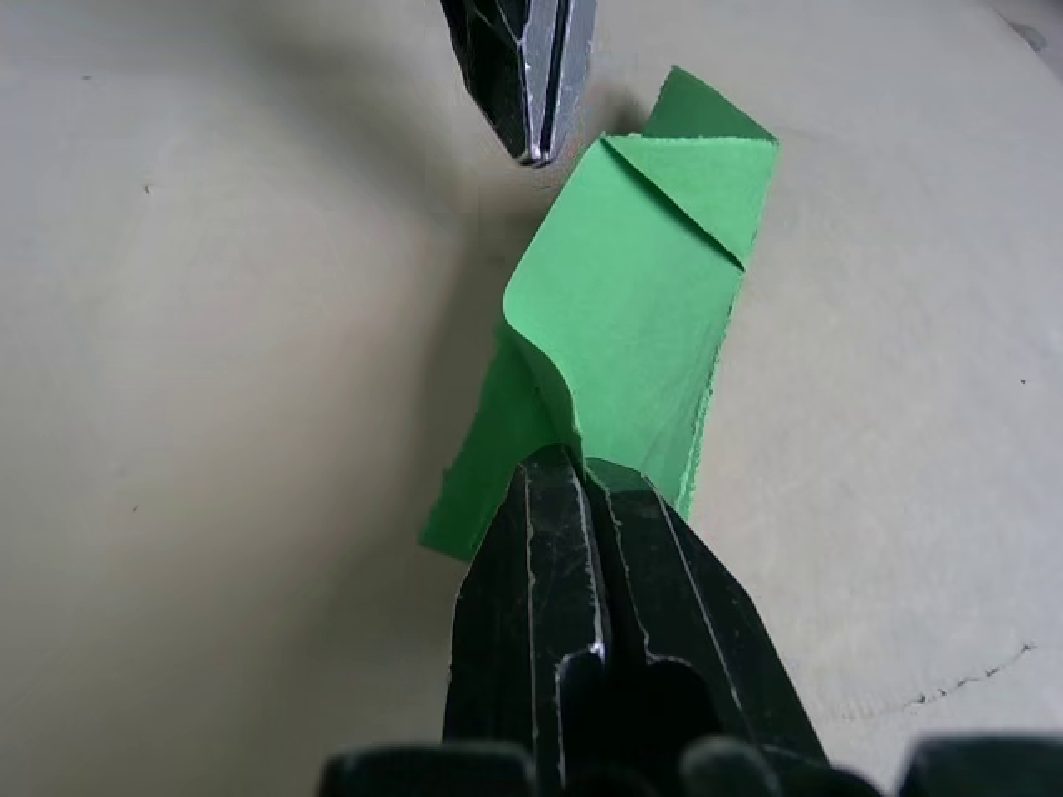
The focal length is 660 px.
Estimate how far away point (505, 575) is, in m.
0.067
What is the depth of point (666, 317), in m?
0.128
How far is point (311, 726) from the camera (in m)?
0.079
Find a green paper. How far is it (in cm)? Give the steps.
Location: (622, 291)
Edges: (505, 292), (714, 363)
Size in pixels = sqrt((714 - 505)^2 + (363 - 292)^2) = 221 px
Real size ≈ 4.3 cm
Depth = focal length * real size / size in pixels = 660 * 4.3 / 221 = 12.8 cm
